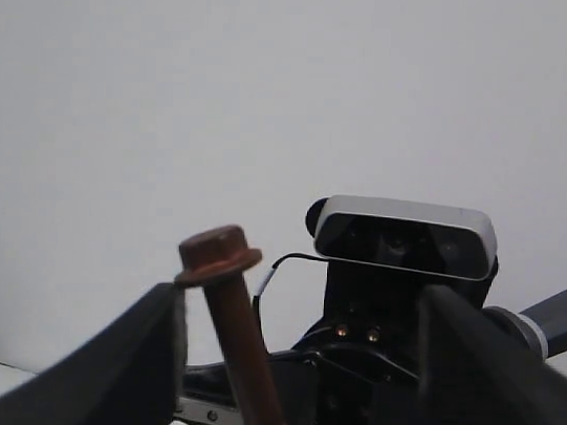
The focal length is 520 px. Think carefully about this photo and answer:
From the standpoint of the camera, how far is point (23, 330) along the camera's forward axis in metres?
0.761

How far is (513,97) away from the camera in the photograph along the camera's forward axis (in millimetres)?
552

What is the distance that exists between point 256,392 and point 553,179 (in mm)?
557

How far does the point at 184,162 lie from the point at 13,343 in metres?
0.390

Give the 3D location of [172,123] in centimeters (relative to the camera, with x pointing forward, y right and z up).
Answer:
(62.2, -13.4, 10.8)

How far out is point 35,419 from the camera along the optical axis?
6.8 centimetres

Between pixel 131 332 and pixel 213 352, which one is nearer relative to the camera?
pixel 131 332

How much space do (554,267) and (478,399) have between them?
0.595 metres

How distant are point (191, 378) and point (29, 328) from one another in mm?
634

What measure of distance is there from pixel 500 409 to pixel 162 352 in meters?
0.060

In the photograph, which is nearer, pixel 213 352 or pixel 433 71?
pixel 433 71

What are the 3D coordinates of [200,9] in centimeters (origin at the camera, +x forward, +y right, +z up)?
(57.1, -9.3, 22.8)

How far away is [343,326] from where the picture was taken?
0.213 meters

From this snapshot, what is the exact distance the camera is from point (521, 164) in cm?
57.5

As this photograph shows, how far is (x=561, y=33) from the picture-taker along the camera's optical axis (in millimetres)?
522

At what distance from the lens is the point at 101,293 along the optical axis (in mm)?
719

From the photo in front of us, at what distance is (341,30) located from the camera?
0.555m

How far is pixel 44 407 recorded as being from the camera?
0.071 metres

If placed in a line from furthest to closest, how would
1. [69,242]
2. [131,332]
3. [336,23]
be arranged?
1. [69,242]
2. [336,23]
3. [131,332]

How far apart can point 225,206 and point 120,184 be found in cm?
13.8

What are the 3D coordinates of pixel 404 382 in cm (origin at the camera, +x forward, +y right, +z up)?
(18.7, 4.2, -5.9)

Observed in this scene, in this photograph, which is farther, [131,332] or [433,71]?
[433,71]

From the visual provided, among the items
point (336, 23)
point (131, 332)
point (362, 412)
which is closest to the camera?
point (131, 332)
